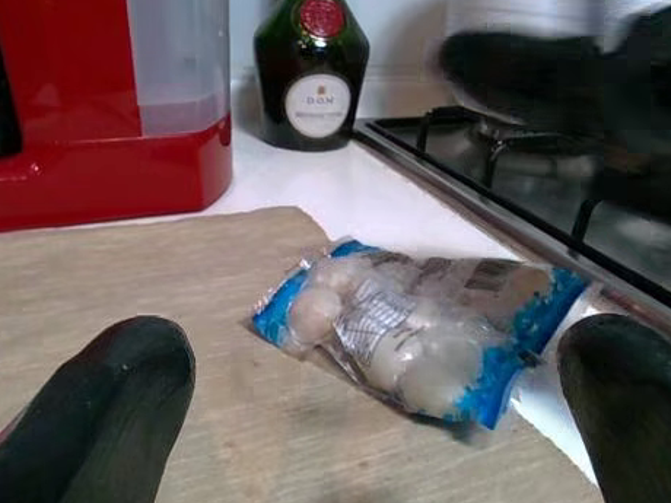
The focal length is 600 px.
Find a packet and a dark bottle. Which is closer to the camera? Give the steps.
Packet: at (435, 333), depth ≈ 23.9 cm
Dark bottle: at (312, 45), depth ≈ 48.4 cm
Compare the depths: 23.9 < 48.4
Answer: packet
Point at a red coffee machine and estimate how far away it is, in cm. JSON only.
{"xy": [111, 29], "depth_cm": 31.9}
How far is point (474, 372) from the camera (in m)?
0.224
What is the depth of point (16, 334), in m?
0.262
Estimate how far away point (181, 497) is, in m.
0.186
